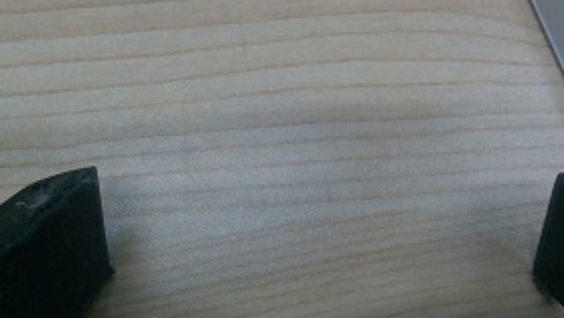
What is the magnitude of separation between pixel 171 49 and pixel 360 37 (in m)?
0.052

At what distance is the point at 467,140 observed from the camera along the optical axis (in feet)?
0.359

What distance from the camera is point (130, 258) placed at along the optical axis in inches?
3.79

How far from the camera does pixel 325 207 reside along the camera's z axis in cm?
10.2

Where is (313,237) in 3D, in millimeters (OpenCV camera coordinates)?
(7, 18, 98)

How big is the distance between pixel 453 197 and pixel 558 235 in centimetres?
2.6

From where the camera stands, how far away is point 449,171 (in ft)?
0.347

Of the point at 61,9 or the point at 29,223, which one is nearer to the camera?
the point at 29,223

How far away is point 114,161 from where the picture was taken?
10.7cm

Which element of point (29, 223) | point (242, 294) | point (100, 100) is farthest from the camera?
point (100, 100)

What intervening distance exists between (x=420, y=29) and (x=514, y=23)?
0.027m

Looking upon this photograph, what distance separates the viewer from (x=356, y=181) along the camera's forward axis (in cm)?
10.5

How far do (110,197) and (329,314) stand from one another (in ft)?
0.186

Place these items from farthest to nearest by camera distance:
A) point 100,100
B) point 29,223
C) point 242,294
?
point 100,100 > point 242,294 > point 29,223

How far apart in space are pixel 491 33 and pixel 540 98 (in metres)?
0.023

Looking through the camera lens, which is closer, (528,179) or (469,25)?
(528,179)

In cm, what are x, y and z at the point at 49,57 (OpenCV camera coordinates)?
(-6.4, -2.8, 12.1)

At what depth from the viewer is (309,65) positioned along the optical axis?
120 mm

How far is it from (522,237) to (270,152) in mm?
61

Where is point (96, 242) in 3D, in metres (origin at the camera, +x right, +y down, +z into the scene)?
(-0.034, 0.015, 0.079)

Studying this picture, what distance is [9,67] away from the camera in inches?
4.69

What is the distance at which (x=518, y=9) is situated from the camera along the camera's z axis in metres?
0.129

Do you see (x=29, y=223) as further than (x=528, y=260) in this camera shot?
No
